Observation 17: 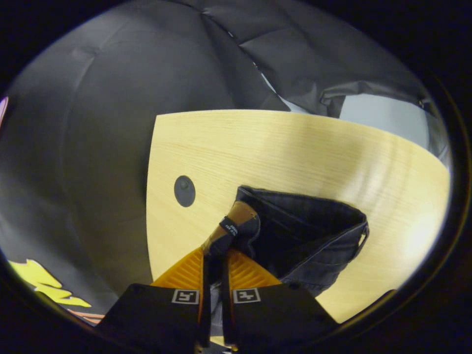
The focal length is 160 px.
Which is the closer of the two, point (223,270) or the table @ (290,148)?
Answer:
point (223,270)
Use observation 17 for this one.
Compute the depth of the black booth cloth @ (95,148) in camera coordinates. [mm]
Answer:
~185 millimetres
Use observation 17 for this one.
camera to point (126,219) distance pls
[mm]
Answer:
~271 millimetres
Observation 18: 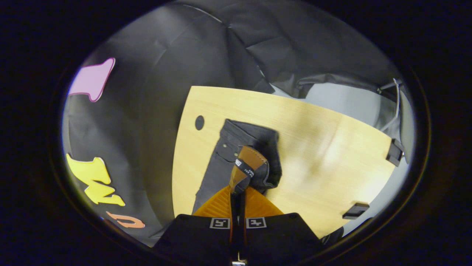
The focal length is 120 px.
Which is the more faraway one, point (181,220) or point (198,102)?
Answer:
point (198,102)
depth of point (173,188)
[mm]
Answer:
~469 millimetres
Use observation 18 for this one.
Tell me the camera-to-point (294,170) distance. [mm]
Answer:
~228 millimetres
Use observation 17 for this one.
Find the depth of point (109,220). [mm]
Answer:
~234 millimetres
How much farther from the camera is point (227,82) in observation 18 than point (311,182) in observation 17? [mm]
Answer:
347 millimetres
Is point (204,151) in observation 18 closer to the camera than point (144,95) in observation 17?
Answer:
nope
